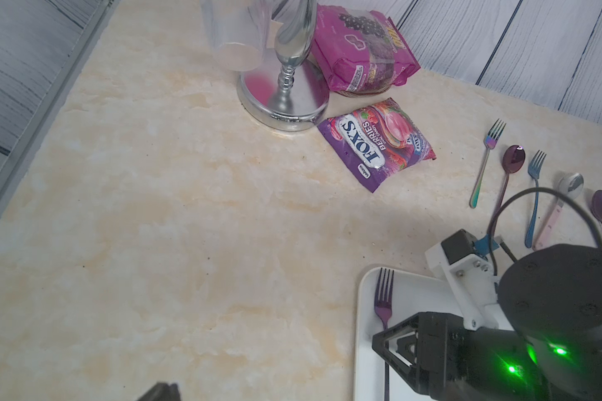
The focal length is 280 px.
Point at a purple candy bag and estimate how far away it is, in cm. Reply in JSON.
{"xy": [360, 50], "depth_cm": 41.8}
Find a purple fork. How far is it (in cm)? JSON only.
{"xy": [383, 298], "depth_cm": 34.0}
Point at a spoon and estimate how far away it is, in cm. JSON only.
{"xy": [569, 184], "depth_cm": 51.8}
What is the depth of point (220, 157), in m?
0.374
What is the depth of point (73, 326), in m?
0.266
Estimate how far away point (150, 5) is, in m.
0.449
